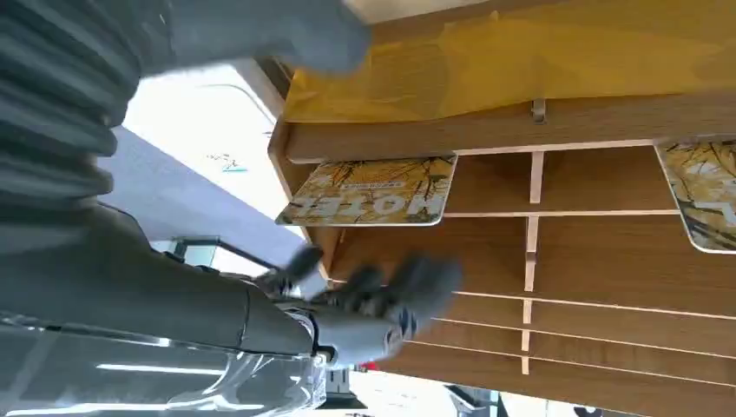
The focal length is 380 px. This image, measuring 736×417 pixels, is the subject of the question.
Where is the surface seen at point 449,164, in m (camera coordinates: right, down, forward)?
(0.027, -0.016, 0.127)

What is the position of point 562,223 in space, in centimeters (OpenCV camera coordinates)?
(9.4, 0.6, 18.1)

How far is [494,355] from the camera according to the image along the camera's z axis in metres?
0.228

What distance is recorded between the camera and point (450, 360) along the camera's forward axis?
0.237 m

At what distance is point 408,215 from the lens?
107 mm

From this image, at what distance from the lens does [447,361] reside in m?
0.237

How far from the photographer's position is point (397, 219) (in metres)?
0.106

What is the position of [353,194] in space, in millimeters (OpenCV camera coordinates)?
(-5, -6, 124)

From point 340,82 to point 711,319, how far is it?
19.2 centimetres

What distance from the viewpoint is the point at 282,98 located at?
0.194m

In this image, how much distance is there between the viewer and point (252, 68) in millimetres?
173

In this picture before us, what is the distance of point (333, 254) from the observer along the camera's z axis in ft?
0.693

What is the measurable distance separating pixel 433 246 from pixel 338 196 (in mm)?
87

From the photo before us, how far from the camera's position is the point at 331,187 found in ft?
0.435
